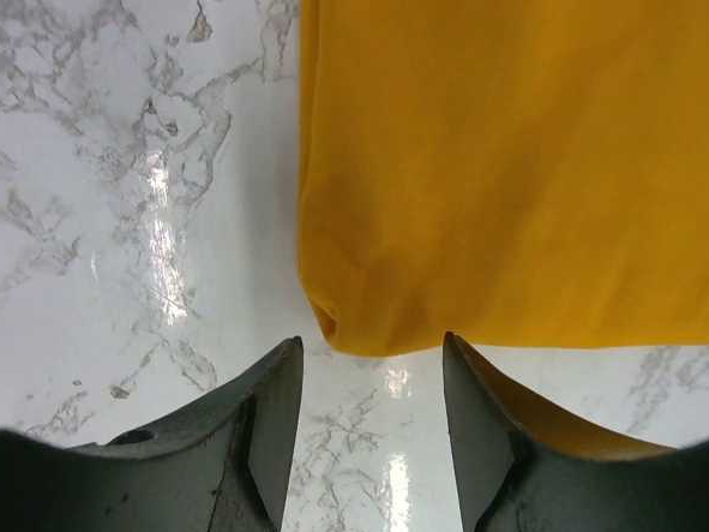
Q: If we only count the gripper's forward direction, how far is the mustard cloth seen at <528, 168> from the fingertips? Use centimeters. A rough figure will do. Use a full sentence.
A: Projected onto the approach axis, the distance from the fingertips to the mustard cloth seen at <528, 168> comes to 6 centimeters.
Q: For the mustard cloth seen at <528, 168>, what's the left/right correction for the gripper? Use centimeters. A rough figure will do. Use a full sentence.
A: The left-right offset of the mustard cloth seen at <528, 168> with respect to the end effector is 6 centimeters to the right.
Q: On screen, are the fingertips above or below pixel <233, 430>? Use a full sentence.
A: In the photo, the fingertips are above pixel <233, 430>.
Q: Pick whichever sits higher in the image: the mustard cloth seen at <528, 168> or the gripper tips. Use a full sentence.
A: In the image, the mustard cloth seen at <528, 168> appears higher than the gripper tips.
